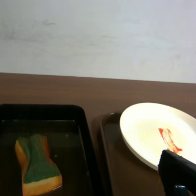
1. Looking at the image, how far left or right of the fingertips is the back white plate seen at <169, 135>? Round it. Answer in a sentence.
For the fingers to line up with the back white plate seen at <169, 135>, the hand should shift 20 cm right.
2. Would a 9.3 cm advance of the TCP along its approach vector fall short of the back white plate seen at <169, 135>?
Yes.
